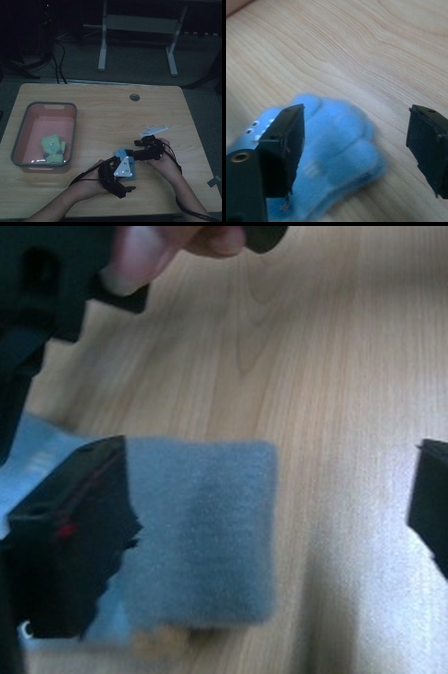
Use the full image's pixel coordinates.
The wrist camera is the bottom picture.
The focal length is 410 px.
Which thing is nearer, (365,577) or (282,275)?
(365,577)

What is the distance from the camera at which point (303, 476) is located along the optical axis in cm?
16.1

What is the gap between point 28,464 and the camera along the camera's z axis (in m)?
0.157

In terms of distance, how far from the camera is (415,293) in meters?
0.201

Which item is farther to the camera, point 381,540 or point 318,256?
point 318,256

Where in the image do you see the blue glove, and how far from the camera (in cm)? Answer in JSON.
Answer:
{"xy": [202, 534], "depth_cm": 13.0}

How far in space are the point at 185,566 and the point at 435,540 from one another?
0.238 ft

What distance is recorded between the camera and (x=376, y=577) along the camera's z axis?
0.139 metres

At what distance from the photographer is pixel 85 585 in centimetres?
7.4

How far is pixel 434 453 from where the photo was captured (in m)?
0.087

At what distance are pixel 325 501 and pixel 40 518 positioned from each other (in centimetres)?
11.4

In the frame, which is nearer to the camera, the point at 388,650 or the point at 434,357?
the point at 388,650

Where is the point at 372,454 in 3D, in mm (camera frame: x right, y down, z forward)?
(60, 2, 162)

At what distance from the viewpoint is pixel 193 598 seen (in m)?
0.124

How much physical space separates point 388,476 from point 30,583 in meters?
0.132

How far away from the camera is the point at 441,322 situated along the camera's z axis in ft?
0.625

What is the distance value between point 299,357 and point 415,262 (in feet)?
0.295

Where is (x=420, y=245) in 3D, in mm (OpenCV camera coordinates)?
(108, -112, 218)
